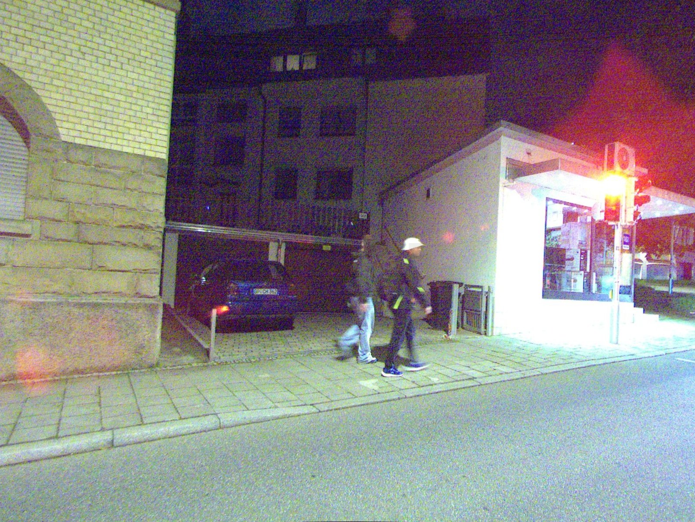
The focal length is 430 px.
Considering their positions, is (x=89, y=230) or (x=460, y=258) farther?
(x=460, y=258)

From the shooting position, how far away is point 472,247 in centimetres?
973

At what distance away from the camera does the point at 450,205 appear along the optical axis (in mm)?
10919

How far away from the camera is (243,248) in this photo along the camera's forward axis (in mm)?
12631

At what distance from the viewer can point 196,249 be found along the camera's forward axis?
12.2 metres

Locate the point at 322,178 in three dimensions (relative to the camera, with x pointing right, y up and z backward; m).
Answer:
(-1.16, 3.72, -20.18)

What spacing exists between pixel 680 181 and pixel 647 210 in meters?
4.34

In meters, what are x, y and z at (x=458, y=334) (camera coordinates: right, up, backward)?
(2.19, -1.39, -8.34)

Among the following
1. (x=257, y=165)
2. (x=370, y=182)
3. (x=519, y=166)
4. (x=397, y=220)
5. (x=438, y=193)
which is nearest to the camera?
(x=519, y=166)

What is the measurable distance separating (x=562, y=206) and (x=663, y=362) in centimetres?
530

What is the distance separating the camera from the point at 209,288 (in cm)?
798

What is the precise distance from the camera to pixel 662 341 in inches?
335

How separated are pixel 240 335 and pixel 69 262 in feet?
10.7

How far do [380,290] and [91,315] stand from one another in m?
3.56

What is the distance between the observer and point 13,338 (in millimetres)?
4875

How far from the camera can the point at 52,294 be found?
5.08 m

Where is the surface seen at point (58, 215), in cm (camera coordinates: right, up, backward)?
(-342, 52, -514)

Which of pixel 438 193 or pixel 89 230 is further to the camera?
pixel 438 193

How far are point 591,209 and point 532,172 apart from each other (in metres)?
1.55

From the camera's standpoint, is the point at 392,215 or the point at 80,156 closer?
the point at 80,156

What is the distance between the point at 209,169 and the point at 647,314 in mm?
17516

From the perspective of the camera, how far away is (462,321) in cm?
967

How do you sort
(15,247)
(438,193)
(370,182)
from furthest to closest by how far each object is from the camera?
1. (370,182)
2. (438,193)
3. (15,247)
